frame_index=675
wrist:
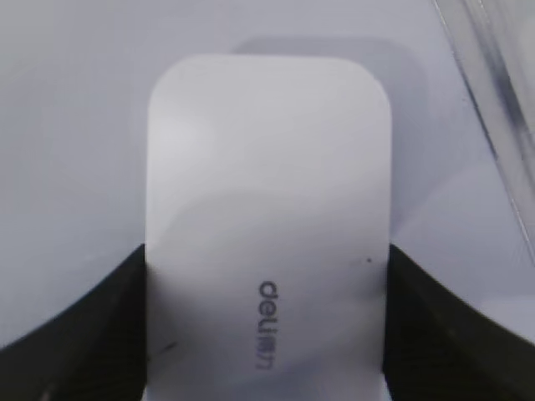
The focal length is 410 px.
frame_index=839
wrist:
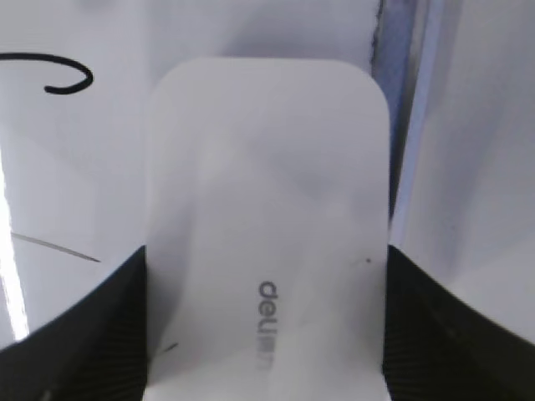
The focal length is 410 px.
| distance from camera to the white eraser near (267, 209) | 10 centimetres |
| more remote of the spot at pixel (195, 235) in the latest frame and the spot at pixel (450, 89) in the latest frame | The spot at pixel (450, 89) in the latest frame |
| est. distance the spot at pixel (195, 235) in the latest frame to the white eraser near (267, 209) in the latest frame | 2 centimetres |
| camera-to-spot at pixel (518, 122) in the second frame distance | 14 centimetres |
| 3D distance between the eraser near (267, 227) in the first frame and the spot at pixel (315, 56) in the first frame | 6 centimetres |
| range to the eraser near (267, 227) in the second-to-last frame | 11 centimetres |
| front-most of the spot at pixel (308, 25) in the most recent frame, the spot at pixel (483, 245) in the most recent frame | The spot at pixel (308, 25) in the most recent frame |
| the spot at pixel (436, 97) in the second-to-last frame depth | 13 centimetres |
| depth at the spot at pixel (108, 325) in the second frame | 8 centimetres |
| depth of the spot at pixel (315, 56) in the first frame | 13 centimetres |
